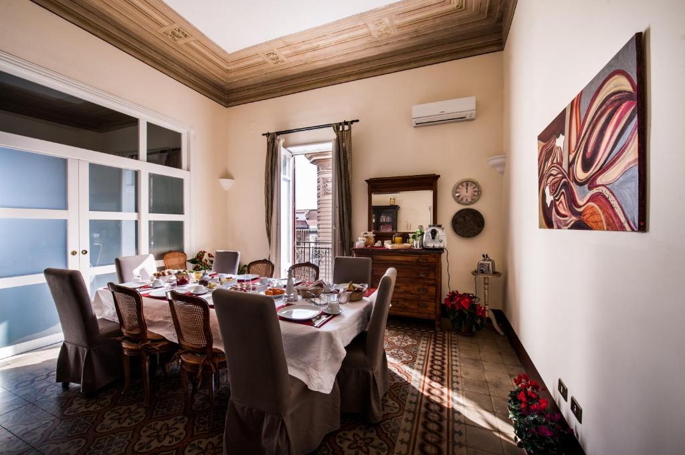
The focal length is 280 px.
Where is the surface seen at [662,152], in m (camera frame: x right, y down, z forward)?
(0.99, -0.23, 0.86)

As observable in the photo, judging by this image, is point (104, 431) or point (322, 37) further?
point (322, 37)

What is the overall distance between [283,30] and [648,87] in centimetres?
379

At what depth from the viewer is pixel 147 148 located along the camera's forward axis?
3980 mm

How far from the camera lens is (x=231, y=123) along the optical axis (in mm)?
5254

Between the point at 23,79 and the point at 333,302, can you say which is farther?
the point at 23,79

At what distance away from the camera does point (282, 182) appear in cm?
470

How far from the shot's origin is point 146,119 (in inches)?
155

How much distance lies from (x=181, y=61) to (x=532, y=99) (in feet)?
15.2

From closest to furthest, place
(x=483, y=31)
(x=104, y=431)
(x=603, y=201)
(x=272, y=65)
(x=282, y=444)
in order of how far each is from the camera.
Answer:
(x=603, y=201) → (x=282, y=444) → (x=104, y=431) → (x=483, y=31) → (x=272, y=65)

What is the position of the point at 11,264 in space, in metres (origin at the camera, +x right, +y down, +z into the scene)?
(-3.35, 0.37, 2.82)

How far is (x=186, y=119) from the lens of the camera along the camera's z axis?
4.48m

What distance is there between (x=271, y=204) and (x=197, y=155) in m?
1.48

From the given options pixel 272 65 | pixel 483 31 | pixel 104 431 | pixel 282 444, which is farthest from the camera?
pixel 272 65

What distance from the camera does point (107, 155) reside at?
3484 mm

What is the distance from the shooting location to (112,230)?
3582 mm

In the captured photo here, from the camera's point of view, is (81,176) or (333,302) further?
(81,176)

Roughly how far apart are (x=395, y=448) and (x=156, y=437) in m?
1.46

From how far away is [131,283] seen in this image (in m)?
2.56

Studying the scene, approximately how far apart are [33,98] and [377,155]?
399 cm

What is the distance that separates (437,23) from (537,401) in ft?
13.0

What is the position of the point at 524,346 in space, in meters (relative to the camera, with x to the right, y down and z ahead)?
(1.64, 1.07, 2.51)

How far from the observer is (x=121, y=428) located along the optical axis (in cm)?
179
